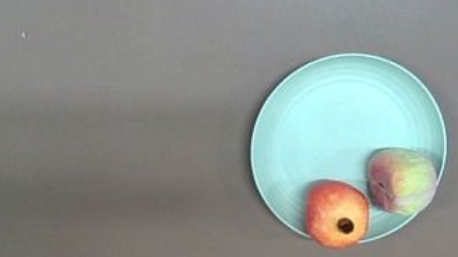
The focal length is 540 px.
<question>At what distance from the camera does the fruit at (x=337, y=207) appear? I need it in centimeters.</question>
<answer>59.0 centimeters</answer>
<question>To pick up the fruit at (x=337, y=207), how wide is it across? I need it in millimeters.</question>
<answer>67 millimeters</answer>
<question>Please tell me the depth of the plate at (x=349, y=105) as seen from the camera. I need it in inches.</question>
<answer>24.7 inches</answer>
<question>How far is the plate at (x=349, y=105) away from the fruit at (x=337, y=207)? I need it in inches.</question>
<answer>4.8 inches</answer>
